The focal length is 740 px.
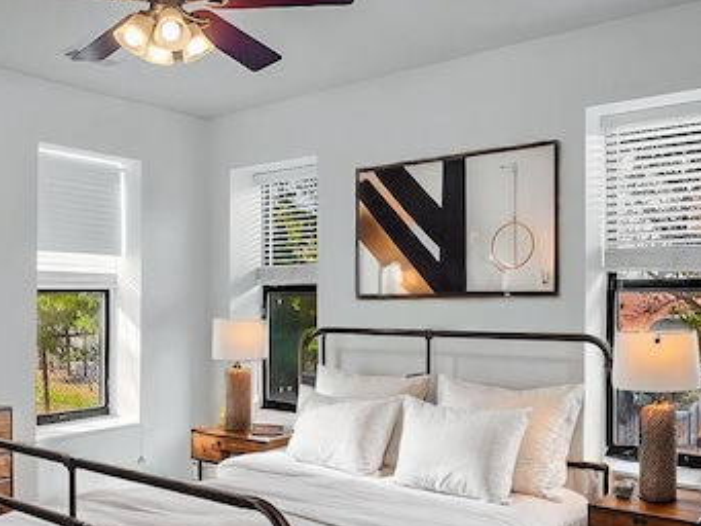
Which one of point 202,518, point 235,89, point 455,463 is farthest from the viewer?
point 235,89

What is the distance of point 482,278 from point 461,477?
126cm

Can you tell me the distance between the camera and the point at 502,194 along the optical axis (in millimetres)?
4030

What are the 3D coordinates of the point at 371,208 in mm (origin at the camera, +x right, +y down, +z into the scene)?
(112, -317, 4499)

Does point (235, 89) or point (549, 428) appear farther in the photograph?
point (235, 89)

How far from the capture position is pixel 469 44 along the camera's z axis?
399cm

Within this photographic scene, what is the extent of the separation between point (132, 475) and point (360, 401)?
1962 mm

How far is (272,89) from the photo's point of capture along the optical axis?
4700mm

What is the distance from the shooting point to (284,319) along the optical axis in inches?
204

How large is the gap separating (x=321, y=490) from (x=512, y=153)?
199cm

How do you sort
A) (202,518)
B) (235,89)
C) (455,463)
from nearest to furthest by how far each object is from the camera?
(202,518) < (455,463) < (235,89)

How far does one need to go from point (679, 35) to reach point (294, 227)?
2550mm

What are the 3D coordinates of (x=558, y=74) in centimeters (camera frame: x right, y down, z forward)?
(102, -92, 389)

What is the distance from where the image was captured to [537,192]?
391 centimetres

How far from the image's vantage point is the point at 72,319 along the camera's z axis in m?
4.66

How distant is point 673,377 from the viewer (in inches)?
119

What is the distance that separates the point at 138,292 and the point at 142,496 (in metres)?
2.14

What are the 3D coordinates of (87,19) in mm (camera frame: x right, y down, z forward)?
(-1233, -1132, 3477)

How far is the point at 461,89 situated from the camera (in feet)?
13.8

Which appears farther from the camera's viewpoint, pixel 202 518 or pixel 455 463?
pixel 455 463

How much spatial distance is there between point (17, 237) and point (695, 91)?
3588 mm

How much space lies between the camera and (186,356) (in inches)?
203
